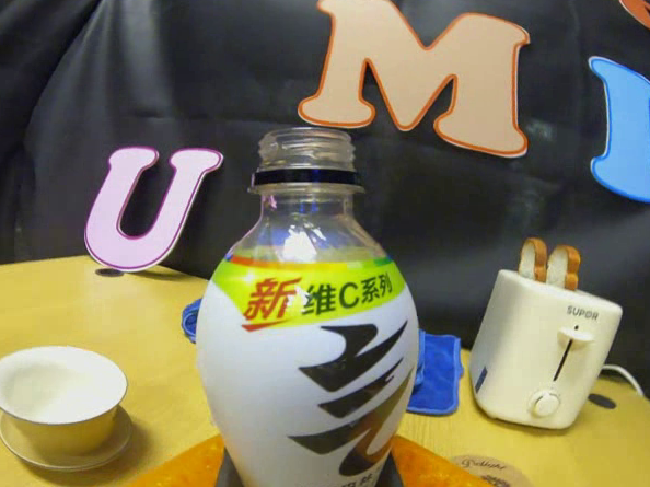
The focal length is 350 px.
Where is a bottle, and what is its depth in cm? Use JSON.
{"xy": [309, 320], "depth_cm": 7.6}
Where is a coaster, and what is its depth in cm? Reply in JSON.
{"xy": [51, 462], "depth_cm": 14.3}
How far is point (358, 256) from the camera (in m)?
0.09
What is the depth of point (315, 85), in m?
0.54
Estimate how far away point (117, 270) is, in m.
0.69
